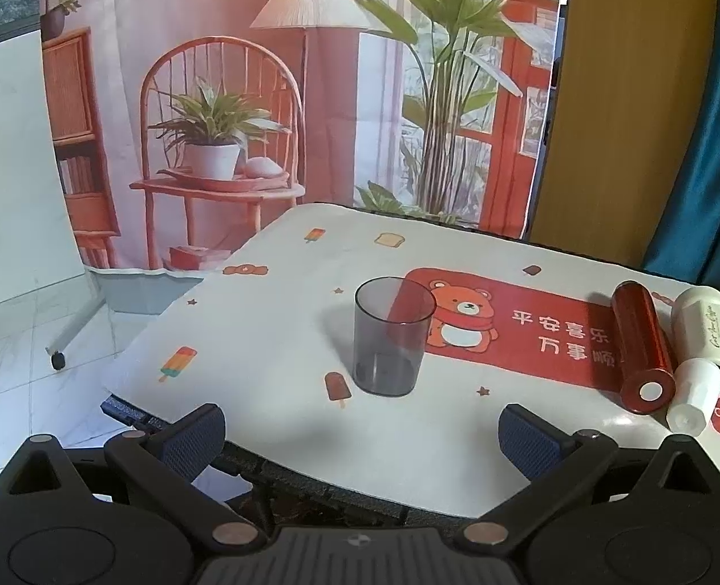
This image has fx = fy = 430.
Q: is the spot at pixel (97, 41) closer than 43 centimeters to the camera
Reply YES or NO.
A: NO
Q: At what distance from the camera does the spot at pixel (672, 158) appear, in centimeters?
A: 53.7 centimeters
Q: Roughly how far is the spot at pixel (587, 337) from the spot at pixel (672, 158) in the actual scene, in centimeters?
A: 37.8 centimeters
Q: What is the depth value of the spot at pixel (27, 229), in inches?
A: 47.4 inches
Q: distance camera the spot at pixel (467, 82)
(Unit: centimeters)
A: 72.4 centimeters
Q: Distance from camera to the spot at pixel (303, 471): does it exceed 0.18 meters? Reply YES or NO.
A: YES
